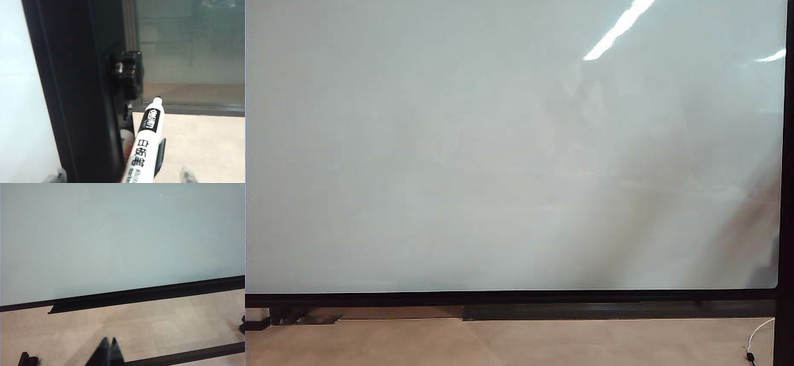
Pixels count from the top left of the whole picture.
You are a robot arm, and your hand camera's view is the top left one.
Question: Up or down from the gripper's aim in the wrist cam: how far to the black knob seen at (128, 70) (cm)?
Answer: Up: 3.8 centimeters

Question: What's the approach-axis offset to the black knob seen at (128, 70) from the fingertips (cm)?
Answer: Roughly 2.8 centimeters

Question: pointing line of jaws within 3 centimeters of the pen seen at (144, 154)
(yes/no)
Answer: Yes

Question: Robot, how far forward along the approach axis is the pen seen at (144, 154) from your fingertips (cm)?
Answer: Roughly 2.2 centimeters

